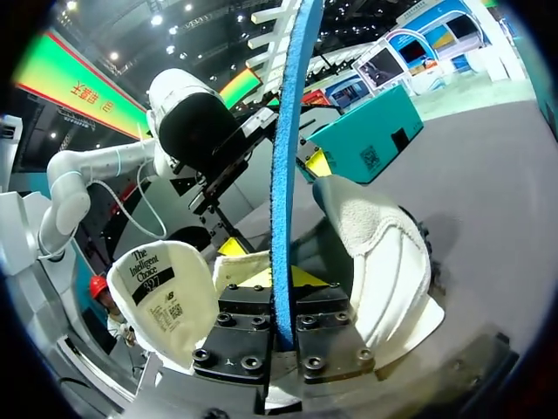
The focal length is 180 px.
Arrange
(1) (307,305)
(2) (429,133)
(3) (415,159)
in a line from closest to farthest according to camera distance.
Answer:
1. (1) (307,305)
2. (3) (415,159)
3. (2) (429,133)

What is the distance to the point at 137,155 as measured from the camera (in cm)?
47.2

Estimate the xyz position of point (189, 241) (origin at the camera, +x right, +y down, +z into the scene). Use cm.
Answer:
(-132.1, 57.9, 239.7)

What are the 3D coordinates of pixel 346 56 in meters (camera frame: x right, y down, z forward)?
(2.910, -6.435, 5.979)

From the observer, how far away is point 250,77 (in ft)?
19.040

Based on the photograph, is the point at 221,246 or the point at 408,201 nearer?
the point at 221,246

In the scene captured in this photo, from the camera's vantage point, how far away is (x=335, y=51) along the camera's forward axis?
5885 millimetres

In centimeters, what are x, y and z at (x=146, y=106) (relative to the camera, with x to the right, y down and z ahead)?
(-455.8, -317.5, 439.2)

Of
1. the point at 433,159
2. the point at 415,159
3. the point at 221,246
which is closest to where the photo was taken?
the point at 221,246

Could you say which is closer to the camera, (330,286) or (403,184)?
(330,286)

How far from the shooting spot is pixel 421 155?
282 millimetres

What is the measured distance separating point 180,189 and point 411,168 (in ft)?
8.749

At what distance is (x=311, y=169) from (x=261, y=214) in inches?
24.34

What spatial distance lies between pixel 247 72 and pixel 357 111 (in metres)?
7.312

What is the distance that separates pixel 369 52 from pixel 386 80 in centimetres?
128.0

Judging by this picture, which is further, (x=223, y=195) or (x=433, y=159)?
(x=223, y=195)

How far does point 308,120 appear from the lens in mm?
2608

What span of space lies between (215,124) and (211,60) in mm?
6777

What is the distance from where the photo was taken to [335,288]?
8.3cm

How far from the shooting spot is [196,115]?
0.128 meters

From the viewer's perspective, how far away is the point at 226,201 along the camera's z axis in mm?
2486

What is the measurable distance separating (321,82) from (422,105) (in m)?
4.487

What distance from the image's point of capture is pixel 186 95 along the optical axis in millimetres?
117
